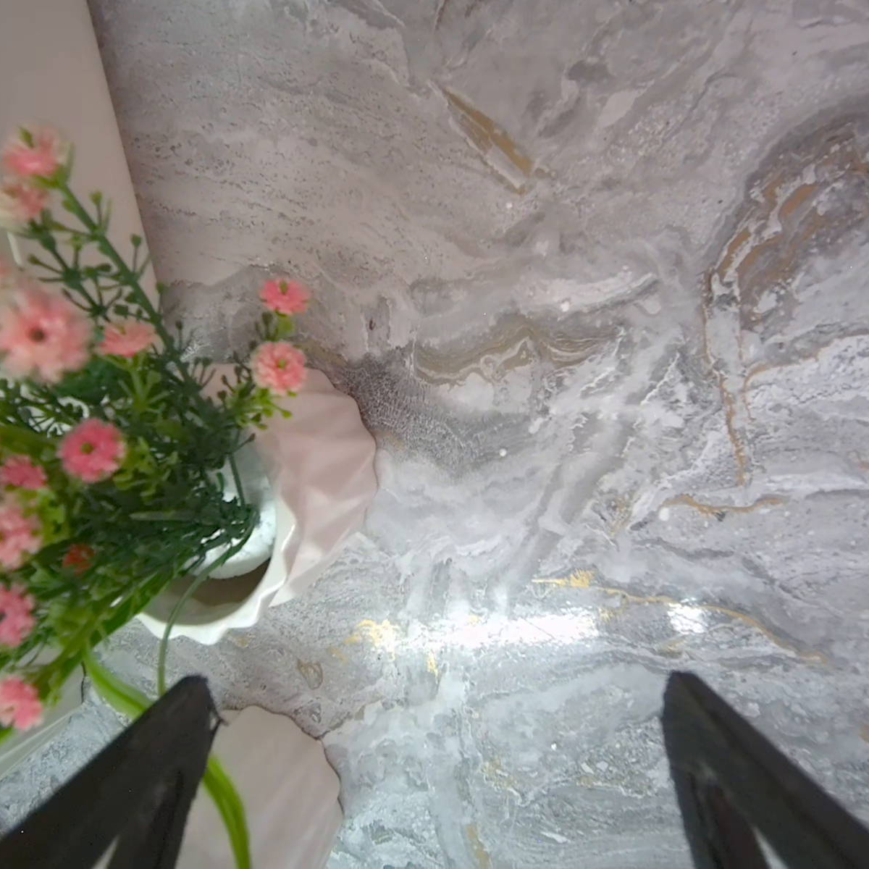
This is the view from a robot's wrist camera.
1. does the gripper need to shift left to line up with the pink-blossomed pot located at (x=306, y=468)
yes
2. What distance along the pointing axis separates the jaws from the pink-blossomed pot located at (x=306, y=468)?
7.8 centimetres
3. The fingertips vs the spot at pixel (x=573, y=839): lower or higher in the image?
higher
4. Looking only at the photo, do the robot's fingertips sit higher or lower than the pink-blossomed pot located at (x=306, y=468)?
lower
